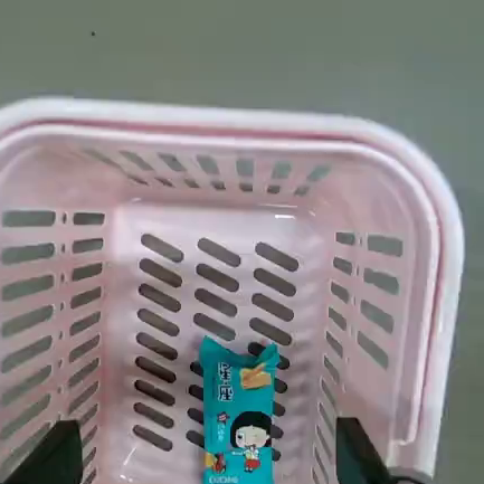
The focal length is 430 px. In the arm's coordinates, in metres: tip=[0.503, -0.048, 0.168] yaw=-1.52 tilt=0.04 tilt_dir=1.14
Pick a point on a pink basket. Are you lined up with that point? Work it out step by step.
Pink basket: at (106, 234)
Spot straight below the gripper: (233, 322)
Gap right in the image ~ -0.085 m
Gap up in the image ~ 0.066 m
Image right, in the arm's axes = (cos(yaw), sin(yaw)) = (cos(-1.52), sin(-1.52)) = (0.051, -0.999)
Image up, in the arm's axes = (-sin(yaw), cos(yaw)) = (0.999, 0.051)
Move = gap right * image right + gap up * image up = -0.085 * (0.051, -0.999) + 0.066 * (0.999, 0.051) = (0.062, 0.088) m
New position = tip + move = (0.503, -0.048) + (0.062, 0.088) = (0.565, 0.040) m
Distance to move = sqrt(0.062**2 + 0.088**2) = 0.108 m
Lined up (within 0.02 m)? 0.108 >= 0.02, so no
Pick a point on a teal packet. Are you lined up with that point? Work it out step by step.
Teal packet: at (238, 382)
Spot straight below the gripper: (233, 322)
Gap right in the image ~ 0.005 m
Gap up in the image ~ -0.031 m
Image right, in the arm's axes = (cos(yaw), sin(yaw)) = (cos(-1.52), sin(-1.52)) = (0.051, -0.999)
Image up, in the arm's axes = (-sin(yaw), cos(yaw)) = (0.999, 0.051)
Move = gap right * image right + gap up * image up = 0.005 * (0.051, -0.999) + (-0.031) * (0.999, 0.051) = (-0.031, -0.007) m
New position = tip + move = (0.503, -0.048) + (-0.031, -0.007) = (0.472, -0.055) m
Distance to move = sqrt((-0.031)**2 + (-0.007)**2) = 0.032 m
Lined up (within 0.02 m)? 0.032 >= 0.02, so no
